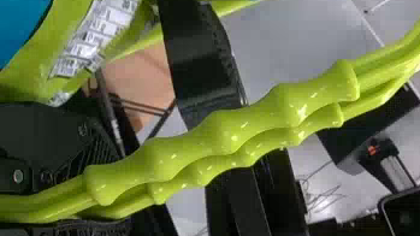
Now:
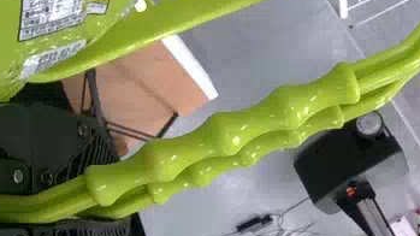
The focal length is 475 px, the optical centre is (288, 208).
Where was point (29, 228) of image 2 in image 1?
on the gripper
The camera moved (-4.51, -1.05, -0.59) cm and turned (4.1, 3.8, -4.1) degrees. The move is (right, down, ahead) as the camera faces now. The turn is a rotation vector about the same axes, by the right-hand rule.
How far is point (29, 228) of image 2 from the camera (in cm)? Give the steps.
Same point in image 1: it moves with the camera, so can't triangulate
Depth ≈ 14.1 cm
